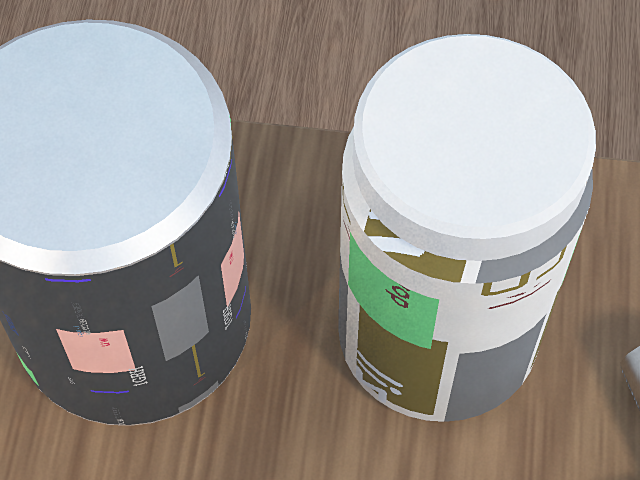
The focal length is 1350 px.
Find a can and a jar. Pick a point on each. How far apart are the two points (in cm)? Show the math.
Can: pixel (118, 222), depth ~ 31.8 cm
Jar: pixel (459, 221), depth ~ 30.7 cm
Gap across the image ~ 7.9 cm
Depth gap = 31.8 - 30.7 = 1.1 cm
Straight-line distance = sqrt(gap across the image**2 + depth gap**2) = sqrt(7.9**2 + 1.1**2) = 8.0 cm
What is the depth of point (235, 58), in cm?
127.9
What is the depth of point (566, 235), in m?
0.326
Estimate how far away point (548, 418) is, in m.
0.411
